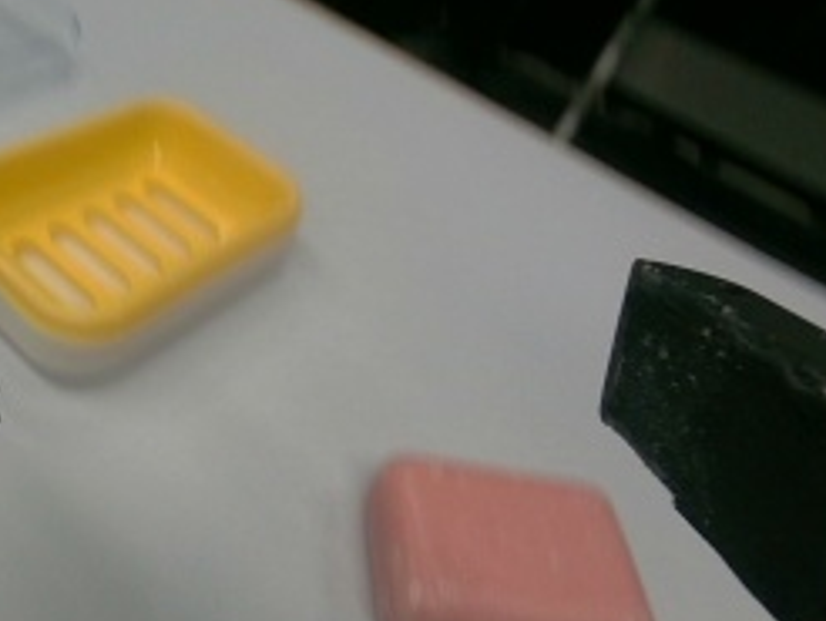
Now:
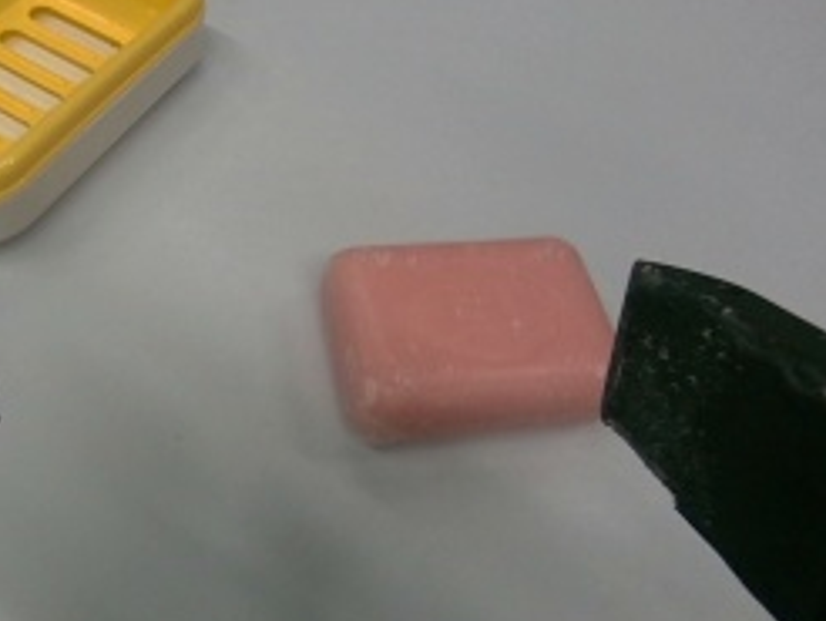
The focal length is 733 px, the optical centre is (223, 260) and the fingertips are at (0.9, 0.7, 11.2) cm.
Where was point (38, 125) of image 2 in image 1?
[137, 284]
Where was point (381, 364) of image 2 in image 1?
[425, 571]
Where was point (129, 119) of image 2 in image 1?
[217, 297]
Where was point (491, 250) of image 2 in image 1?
[535, 485]
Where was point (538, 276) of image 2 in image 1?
[576, 521]
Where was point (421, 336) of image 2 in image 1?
[465, 553]
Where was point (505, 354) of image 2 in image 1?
[542, 588]
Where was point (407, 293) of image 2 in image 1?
[455, 508]
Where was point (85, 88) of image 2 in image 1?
[183, 262]
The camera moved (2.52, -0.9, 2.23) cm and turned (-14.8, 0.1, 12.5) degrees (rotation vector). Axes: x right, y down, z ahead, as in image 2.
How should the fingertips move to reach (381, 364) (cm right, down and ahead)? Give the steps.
Match in image 1: (425, 571)
Lens distortion: small
With the camera's turn undone = (425, 571) rotated by (14.8, -0.1, -12.5) degrees = (450, 320)
Parallax in x = 450 - 381 = 69 px
Pixels from centre = 450 - 223 = 227 px
Depth = (focal length * move right - pixels from centre * move ahead) / parallax = (733 * 2.52 - 227 * 2.23) / 69 = (1847.16 - 506.21) / 69 = 1340.95 / 69 = 19.4 cm
Right of the camera = (x - centre x) * depth / focal length = (381 - 223) * 19.4 / 733 = 4.2 cm
Down from the camera = (y - centre y) * depth / focal length = (364 - 260) * 19.4 / 733 = 2.8 cm
From the fingertips = (right, down, depth) - fingertips = (4.2, 2.8, 19.4) - (0.9, 0.7, 11.2) = (3.3, 2.1, 8.2) cm
Between the fingers? no
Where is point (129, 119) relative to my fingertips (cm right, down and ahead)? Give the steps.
Match in image 1: (217, 297)
Lens distortion: small
With the camera's turn undone = (217, 297) rotated by (14.8, -0.1, -12.5) degrees = (203, 108)
Parallax in x = 203 - 129 = 74 px
Pixels from centre = 203 - 223 = -20 px
Depth = (focal length * move right - pixels from centre * move ahead) / parallax = (733 * 2.52 - (-20) * 2.23) / 74 = (1847.16 - (-44.6)) / 74 = 1891.76 / 74 = 25.6 cm
Right of the camera = (x - centre x) * depth / focal length = (129 - 223) * 25.6 / 733 = -3.3 cm
Down from the camera = (y - centre y) * depth / focal length = (119 - 260) * 25.6 / 733 = -4.9 cm
From the fingertips = (right, down, depth) - fingertips = (-3.3, -4.9, 25.6) - (0.9, 0.7, 11.2) = (-4.2, -5.6, 14.4) cm
Between the fingers? no
